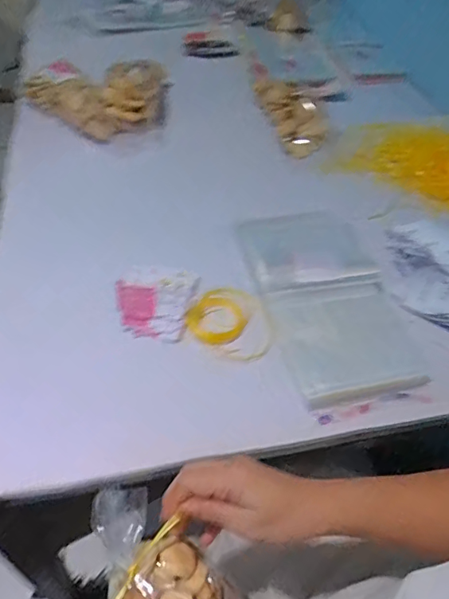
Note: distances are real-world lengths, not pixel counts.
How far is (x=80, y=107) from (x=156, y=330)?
1.562 ft

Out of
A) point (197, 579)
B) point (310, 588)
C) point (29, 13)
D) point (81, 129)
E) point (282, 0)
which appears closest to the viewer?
point (197, 579)

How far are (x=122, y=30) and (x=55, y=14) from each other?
0.978 ft

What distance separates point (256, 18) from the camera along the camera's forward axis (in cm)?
127.0

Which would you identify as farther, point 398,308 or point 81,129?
point 81,129

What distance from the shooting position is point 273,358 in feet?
1.753

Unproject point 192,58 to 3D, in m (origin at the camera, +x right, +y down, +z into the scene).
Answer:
(-0.082, -0.610, 1.162)

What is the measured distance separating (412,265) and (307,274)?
0.158 m

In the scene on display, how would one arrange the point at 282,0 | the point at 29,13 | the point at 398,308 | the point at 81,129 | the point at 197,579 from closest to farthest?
the point at 197,579, the point at 398,308, the point at 81,129, the point at 282,0, the point at 29,13

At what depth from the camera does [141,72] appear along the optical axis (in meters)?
0.889

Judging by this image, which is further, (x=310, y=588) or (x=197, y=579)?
(x=310, y=588)

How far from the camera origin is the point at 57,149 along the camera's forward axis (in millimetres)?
805

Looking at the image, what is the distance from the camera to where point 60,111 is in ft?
2.670

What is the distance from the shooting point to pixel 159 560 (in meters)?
0.375

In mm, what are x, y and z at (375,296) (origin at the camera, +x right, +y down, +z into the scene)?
(203, -4, 617)

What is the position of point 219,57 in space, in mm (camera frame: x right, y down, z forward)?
(-13, -585, 1111)

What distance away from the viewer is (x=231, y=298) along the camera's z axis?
58.2 centimetres

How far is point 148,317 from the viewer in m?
0.571

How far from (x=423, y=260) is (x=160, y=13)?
108.7 centimetres

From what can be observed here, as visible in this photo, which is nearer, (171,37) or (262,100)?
(262,100)

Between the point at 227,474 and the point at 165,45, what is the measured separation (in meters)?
1.220

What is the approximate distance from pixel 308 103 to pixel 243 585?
741mm

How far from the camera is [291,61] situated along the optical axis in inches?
46.55
